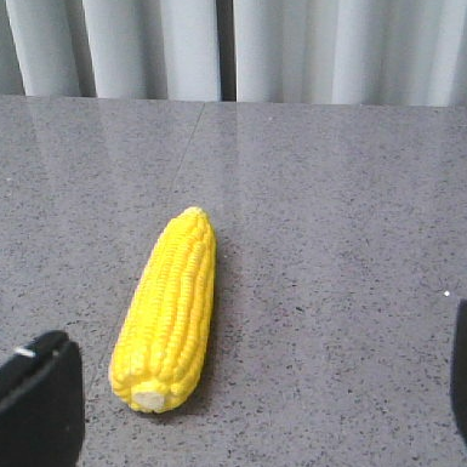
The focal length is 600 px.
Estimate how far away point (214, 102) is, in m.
0.724
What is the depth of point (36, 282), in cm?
44.3
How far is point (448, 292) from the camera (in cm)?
43.0
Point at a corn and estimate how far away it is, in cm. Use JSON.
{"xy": [157, 364], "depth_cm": 32.2}
